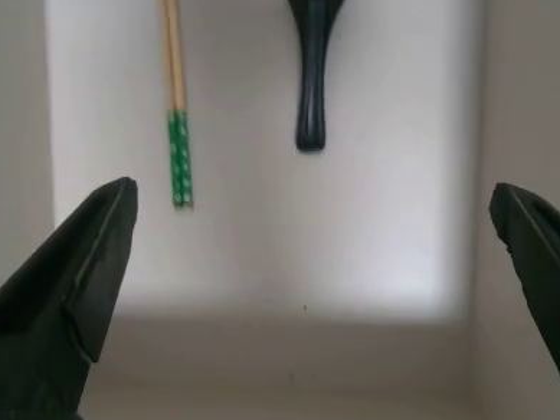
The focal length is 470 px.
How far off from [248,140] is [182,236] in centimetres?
9.8

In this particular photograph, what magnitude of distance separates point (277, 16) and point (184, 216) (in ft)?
0.586

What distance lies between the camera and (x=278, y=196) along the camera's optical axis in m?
0.392

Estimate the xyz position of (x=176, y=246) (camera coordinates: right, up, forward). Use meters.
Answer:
(-0.088, -0.031, 0.397)

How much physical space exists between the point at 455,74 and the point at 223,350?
30.0 cm

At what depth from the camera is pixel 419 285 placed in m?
0.392

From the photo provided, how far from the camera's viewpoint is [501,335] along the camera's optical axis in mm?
349

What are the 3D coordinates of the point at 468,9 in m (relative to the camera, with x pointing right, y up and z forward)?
(0.147, 0.157, 0.360)

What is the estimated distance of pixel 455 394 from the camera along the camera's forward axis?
1.329 ft

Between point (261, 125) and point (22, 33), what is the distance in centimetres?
18.9

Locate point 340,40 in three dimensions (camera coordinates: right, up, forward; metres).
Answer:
(0.048, 0.134, 0.369)

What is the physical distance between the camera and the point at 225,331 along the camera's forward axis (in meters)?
0.406

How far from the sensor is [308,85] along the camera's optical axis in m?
0.363

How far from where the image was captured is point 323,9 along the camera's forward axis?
1.140ft

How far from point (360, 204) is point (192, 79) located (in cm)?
17.2

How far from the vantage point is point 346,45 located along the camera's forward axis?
14.56 inches

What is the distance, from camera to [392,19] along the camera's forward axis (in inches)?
14.46

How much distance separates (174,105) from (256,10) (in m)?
0.100
